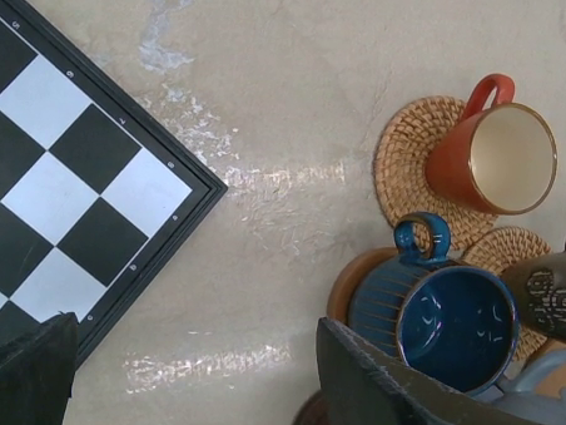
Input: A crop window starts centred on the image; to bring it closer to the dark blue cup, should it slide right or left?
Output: right
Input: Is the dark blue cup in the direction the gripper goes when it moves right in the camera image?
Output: yes
